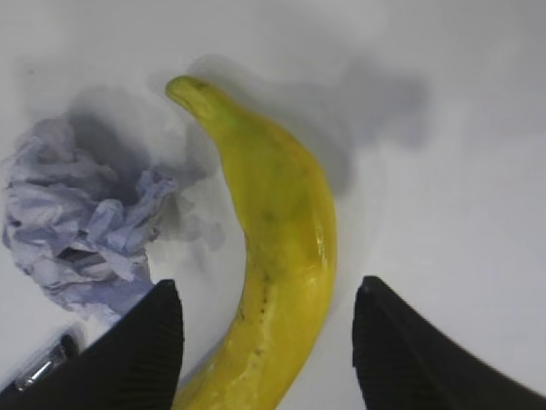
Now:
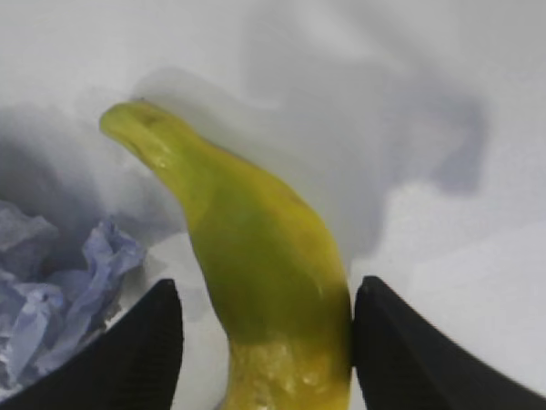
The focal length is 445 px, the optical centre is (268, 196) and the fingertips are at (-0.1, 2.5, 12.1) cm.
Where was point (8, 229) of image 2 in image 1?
[86, 165]
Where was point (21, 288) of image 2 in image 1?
[94, 203]
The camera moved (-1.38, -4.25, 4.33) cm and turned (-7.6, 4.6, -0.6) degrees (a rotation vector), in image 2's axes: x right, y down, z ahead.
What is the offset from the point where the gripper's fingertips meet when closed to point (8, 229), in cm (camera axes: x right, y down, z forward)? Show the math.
Same point in image 1: (86, 165)
Lens distortion: small
Without the rotation = (86, 165) rotated by (7.6, -4.6, 0.6) degrees = (39, 100)
Parallax in y = 100 - 229 = -129 px
Pixels from centre = 100 - 196 = -96 px
Depth = (focal length × move down - pixels from centre × move ahead) / parallax = (445 × (-4.25) - (-96) × 4.33) / (-129) = (-1891.25 - (-415.68)) / (-129) = -1475.57 / (-129) = 11.4 cm
Right of the camera = (x - centre x) × depth / focal length = (8 - 268) × 11.4 / 445 = -6.7 cm
Down from the camera = (y - centre y) × depth / focal length = (229 - 196) × 11.4 / 445 = 0.8 cm
Offset = (right, down, depth) - fingertips = (-6.7, 0.8, 11.4) - (-0.1, 2.5, 12.1) = (-6.6, -1.7, -0.7) cm
Would the fingertips close on that exact spot? no
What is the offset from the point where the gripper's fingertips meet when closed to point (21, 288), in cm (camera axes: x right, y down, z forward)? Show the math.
Same point in image 1: (94, 203)
Lens distortion: small
Without the rotation = (94, 203) rotated by (7.6, -4.6, 0.6) degrees = (50, 141)
Parallax in y = 141 - 288 = -147 px
Pixels from centre = 141 - 196 = -55 px
Depth = (focal length × move down - pixels from centre × move ahead) / parallax = (445 × (-4.25) - (-55) × 4.33) / (-147) = (-1891.25 - (-238.15)) / (-147) = -1653.1 / (-147) = 11.2 cm
Right of the camera = (x - centre x) × depth / focal length = (21 - 268) × 11.2 / 445 = -6.2 cm
Down from the camera = (y - centre y) × depth / focal length = (288 - 196) × 11.2 / 445 = 2.3 cm
Offset = (right, down, depth) - fingertips = (-6.2, 2.3, 11.2) - (-0.1, 2.5, 12.1) = (-6.1, -0.2, -0.9) cm
Would the fingertips close on that exact spot? no
